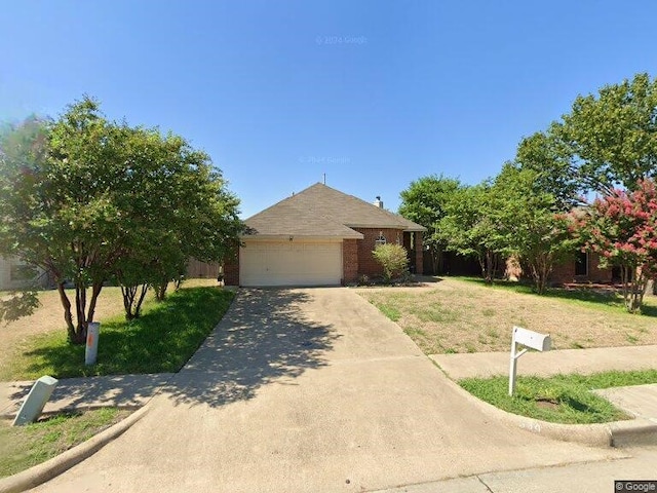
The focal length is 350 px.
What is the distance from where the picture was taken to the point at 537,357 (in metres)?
6.92

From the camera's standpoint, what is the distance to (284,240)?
53.2 feet

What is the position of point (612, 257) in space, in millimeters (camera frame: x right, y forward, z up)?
(9824, 12242, -373)

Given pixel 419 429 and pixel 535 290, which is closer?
pixel 419 429

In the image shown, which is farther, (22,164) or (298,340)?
(298,340)

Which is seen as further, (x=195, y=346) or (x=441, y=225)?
(x=441, y=225)

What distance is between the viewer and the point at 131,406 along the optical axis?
473 cm

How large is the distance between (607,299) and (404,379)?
1460 cm

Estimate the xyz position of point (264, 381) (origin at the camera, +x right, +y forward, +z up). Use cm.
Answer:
(-103, 565, -216)

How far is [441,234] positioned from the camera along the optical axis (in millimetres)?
21875

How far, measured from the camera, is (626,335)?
8.65 metres

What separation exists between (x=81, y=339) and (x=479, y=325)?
929cm

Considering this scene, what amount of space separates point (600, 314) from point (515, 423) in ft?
28.4

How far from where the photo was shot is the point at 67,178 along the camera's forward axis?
20.6ft

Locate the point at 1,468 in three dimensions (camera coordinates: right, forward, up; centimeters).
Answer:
(-317, 343, -215)

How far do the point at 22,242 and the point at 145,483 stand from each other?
4.61 m

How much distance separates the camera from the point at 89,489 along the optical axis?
3.22 meters

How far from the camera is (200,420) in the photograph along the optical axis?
4414mm

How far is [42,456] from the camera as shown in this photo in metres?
3.62

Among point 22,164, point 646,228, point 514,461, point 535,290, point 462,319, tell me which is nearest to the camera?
point 514,461

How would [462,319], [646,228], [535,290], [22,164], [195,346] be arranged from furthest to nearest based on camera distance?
[535,290]
[646,228]
[462,319]
[195,346]
[22,164]

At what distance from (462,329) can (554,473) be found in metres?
5.24

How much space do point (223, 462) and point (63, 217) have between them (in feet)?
15.6
